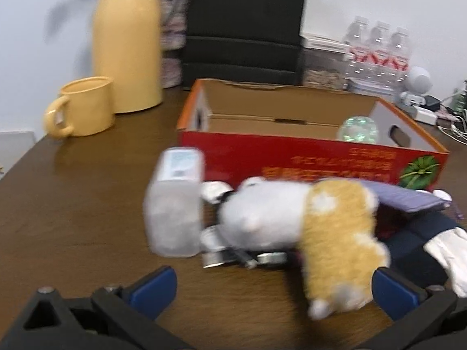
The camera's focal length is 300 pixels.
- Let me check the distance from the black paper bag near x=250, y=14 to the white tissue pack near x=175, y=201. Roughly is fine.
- About 53 cm apart.
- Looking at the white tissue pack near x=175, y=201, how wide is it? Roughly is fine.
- About 5 cm.
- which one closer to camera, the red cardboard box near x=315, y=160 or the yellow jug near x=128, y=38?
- It looks like the red cardboard box is nearer.
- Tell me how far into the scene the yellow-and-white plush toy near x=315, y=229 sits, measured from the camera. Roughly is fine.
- 20 cm, roughly.
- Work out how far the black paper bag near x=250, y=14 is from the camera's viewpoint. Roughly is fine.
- Estimated at 56 cm.
